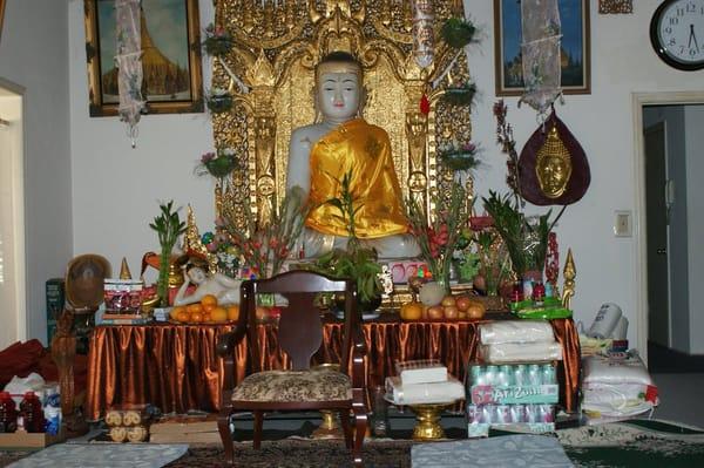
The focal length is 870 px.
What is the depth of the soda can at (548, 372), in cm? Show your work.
Opposite edges: (549, 363), (549, 384)
Real span: about 10.6 cm
Span in pixels = 384 - 363 = 21 px
Distance = focal length * real span / span in pixels = 870 * 10.6 / 21 = 439.1 cm
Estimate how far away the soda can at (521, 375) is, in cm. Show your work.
Opposite edges: (520, 364), (521, 387)
Real span: about 11.4 cm
Span in pixels = sqrt((521 - 520)^2 + (387 - 364)^2) = 23 px
Distance = focal length * real span / span in pixels = 870 * 11.4 / 23 = 431.2 cm
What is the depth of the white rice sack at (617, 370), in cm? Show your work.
Opposite edges: (582, 369), (648, 371)
Real span: about 34.9 cm
Span in pixels = sqrt((648 - 582)^2 + (371 - 369)^2) = 66 px
Distance = focal length * real span / span in pixels = 870 * 34.9 / 66 = 460.0 cm
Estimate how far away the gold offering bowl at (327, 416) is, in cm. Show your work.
Opposite edges: (327, 363), (327, 438)
Real span: about 38.2 cm
Span in pixels = 438 - 363 = 75 px
Distance = focal length * real span / span in pixels = 870 * 38.2 / 75 = 443.1 cm
